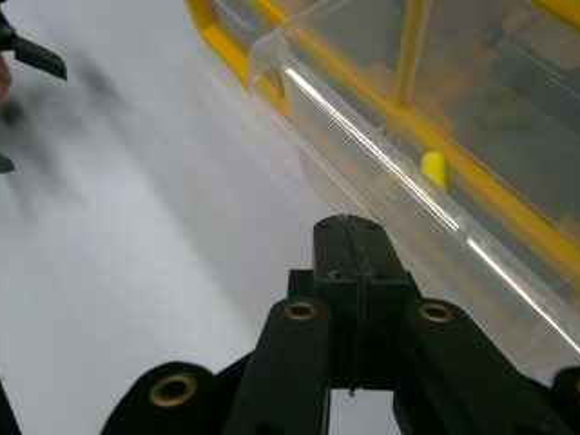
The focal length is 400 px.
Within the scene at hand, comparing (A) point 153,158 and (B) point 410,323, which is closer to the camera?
(B) point 410,323

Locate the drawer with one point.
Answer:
(394, 171)

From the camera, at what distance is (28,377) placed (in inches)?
11.30

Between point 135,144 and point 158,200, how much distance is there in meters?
0.07

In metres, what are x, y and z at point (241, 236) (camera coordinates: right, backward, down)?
(-0.037, -0.311, 0.015)

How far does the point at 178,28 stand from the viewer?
424mm

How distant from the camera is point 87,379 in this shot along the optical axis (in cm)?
28.1

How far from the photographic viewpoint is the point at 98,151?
367mm

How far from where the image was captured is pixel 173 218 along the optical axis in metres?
0.33

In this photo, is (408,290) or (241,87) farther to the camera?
(241,87)

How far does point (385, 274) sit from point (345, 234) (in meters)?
0.03

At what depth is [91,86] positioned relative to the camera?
403 mm

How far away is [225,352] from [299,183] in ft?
0.46

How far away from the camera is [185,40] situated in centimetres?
41.3

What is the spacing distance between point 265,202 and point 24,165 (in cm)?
23.3

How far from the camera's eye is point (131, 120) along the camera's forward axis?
0.38 meters

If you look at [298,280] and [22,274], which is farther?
[22,274]

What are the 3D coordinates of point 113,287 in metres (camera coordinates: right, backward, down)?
(-0.136, -0.308, 0.054)
